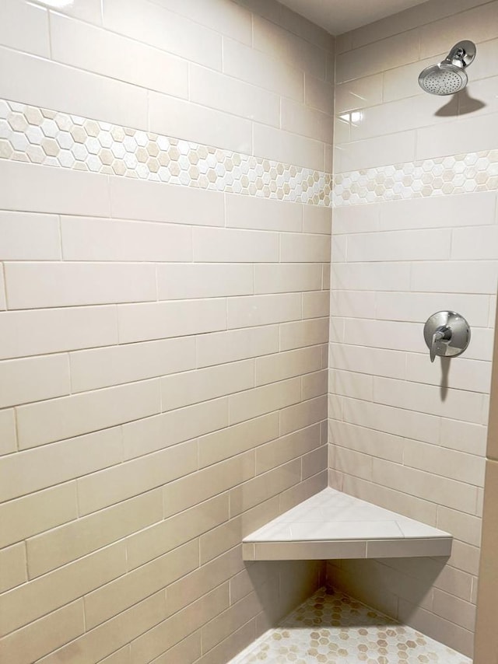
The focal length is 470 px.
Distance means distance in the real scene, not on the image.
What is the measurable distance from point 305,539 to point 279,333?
722 millimetres

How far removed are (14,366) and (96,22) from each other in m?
0.82

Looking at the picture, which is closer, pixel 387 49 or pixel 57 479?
pixel 57 479

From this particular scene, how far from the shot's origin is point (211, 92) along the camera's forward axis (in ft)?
4.54

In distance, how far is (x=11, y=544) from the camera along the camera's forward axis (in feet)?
3.52

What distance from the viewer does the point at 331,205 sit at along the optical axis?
1870mm

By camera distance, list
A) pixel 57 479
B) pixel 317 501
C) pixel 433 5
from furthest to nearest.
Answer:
pixel 317 501
pixel 433 5
pixel 57 479

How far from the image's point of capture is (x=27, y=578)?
43.6 inches

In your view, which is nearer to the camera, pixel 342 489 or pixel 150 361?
pixel 150 361

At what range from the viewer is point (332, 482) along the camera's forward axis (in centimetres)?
201

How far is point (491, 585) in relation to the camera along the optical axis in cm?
40

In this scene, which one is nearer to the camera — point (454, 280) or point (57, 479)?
point (57, 479)

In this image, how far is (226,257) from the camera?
1.48 meters

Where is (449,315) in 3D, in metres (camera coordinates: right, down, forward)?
(0.67, -0.06, 1.59)

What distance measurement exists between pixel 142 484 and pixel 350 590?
118cm

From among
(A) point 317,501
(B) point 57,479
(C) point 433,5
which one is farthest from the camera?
(A) point 317,501

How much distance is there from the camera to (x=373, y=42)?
1.69m

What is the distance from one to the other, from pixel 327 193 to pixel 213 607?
5.03ft

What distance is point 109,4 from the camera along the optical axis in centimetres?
112

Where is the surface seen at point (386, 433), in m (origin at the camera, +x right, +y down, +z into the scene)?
(0.52, 0.39, 1.81)

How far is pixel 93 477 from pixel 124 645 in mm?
523

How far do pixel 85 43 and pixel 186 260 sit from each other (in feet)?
1.87

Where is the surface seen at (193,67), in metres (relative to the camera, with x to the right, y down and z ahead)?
(-0.16, -0.74, 1.33)
